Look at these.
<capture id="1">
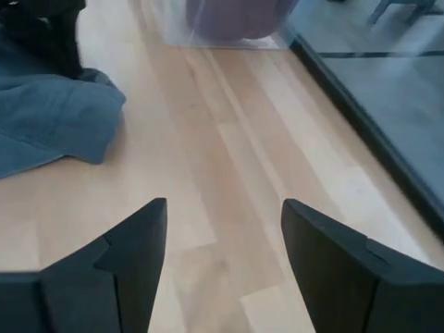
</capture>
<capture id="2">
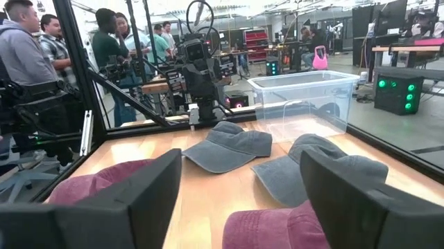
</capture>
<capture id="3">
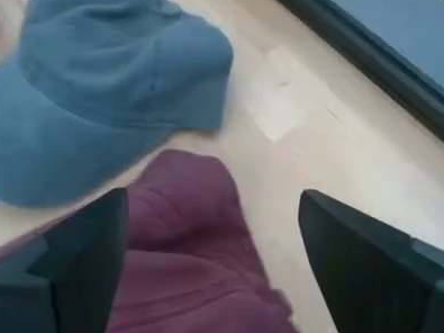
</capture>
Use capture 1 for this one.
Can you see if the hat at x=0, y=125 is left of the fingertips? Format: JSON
{"result": true}
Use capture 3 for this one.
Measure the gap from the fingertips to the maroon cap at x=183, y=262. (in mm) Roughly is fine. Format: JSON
{"result_mm": 92}
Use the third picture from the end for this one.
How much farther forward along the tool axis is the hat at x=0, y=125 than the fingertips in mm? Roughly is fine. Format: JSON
{"result_mm": 147}
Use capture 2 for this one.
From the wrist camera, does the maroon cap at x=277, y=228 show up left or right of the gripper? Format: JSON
{"result": "right"}
